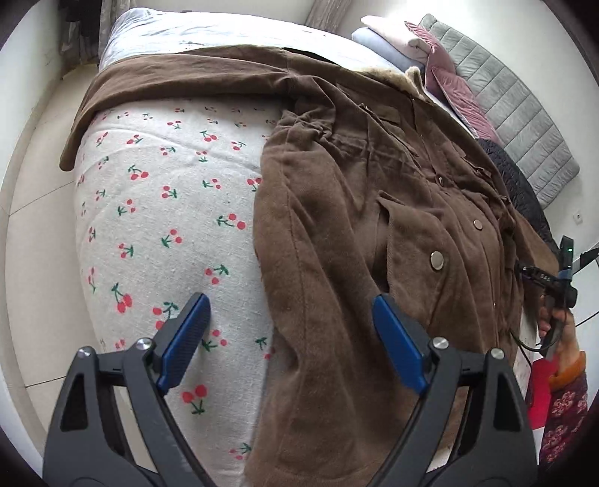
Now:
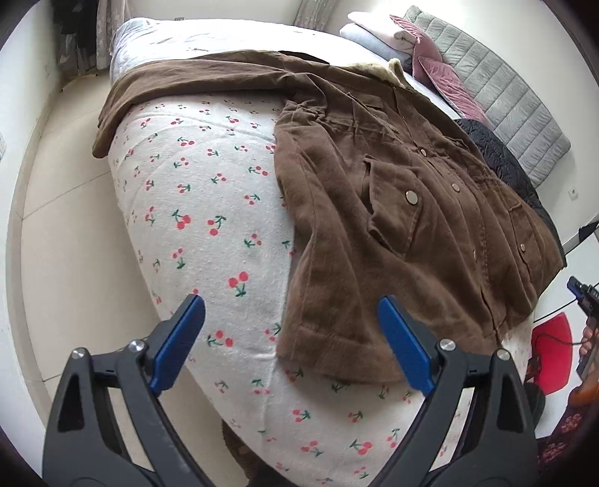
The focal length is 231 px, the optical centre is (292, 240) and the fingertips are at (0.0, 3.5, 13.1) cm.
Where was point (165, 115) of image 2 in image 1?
[124, 129]
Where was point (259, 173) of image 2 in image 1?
[233, 225]
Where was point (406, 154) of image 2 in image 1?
[427, 192]
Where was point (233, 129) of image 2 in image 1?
[206, 151]
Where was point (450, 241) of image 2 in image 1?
[471, 311]
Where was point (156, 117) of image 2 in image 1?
[114, 131]
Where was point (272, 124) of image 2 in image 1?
[262, 143]
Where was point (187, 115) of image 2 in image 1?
[149, 130]
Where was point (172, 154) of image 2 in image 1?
[118, 192]
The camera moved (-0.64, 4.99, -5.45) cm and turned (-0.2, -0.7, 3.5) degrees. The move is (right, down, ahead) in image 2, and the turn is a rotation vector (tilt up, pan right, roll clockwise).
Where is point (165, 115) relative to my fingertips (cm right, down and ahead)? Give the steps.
Match in image 1: (124, 129)
Lens distortion: too large to triangulate
Depth ≈ 19.3 cm
Right of the camera ≈ -13.6 cm
Down from the camera ≈ -13.4 cm
Offset = (right, down, depth) − fingertips = (-13.6, -13.4, 19.3) − (0.0, 3.5, 13.1) = (-13.6, -16.9, 6.2) cm
Between the fingers? no
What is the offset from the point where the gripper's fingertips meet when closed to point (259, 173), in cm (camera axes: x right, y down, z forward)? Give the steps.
Match in image 1: (233, 225)
Lens distortion: small
With the camera's turn undone = (233, 225) rotated by (0.2, 0.7, -3.5) degrees = (235, 228)
Parallax in y = 228 − 173 = 55 px
Pixels from centre = 228 − 240 = -12 px
Depth = (focal length × move down − pixels from centre × move ahead) / parallax = (231 × 4.99 − (-12) × (-5.45)) / 55 = (1152.69 − 65.4) / 55 = 1087.29 / 55 = 19.8 cm
Right of the camera ≈ -2.9 cm
Down from the camera ≈ -6.0 cm
Offset = (right, down, depth) − fingertips = (-2.9, -6.0, 19.8) − (0.0, 3.5, 13.1) = (-2.9, -9.5, 6.7) cm
Between the fingers? no
